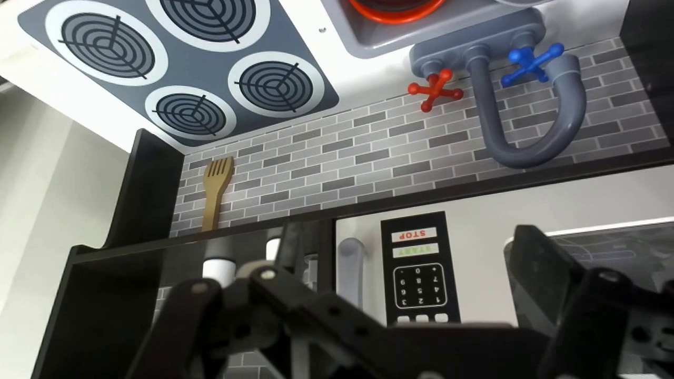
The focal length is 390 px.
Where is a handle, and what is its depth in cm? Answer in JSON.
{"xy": [349, 271], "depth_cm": 26.5}
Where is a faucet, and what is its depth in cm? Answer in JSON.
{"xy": [490, 121], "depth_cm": 35.1}
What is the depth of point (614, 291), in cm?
10.8
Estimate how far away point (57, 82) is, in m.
0.47
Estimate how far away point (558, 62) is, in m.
0.30
